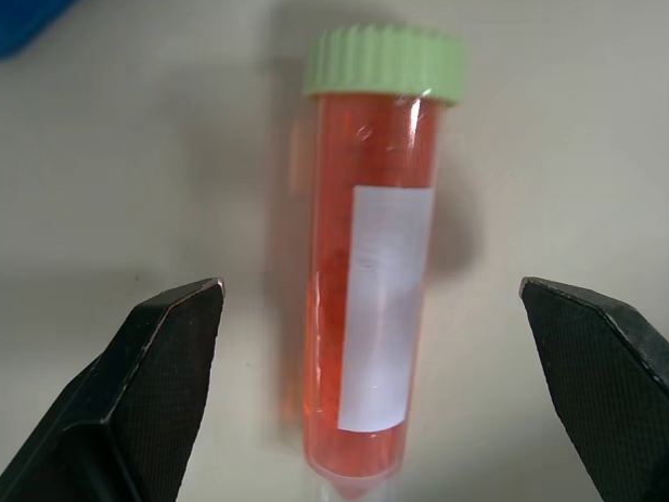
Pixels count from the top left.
(1) In this picture, how far from the camera is the surface at 338,450 in cm? A rough figure will do. Spell it out.
Solution: Eleven centimetres.
(2) Tell me the distance from the viewpoint to the surface at 141,362. Give it in cm. A rough figure will do. Spell it out.
Solution: Six centimetres.
(3) When you look at this picture and think about how far things are from the camera, which would you say is nearer, the surface at 364,404 or the surface at 287,336?
Solution: The surface at 364,404.
(4) Please tell me the depth of the surface at 262,144 as seen from the camera. Give it in cm. A rough figure will do. Spell it out.
Solution: Eleven centimetres.
(5) From the camera, how far is the surface at 127,360 in cm? A rough figure will do. Spell it out.
Solution: Six centimetres.
(6) depth from camera for the surface at 166,449
Give it in cm. A rough figure will do. Spell it out.
Solution: Seven centimetres.
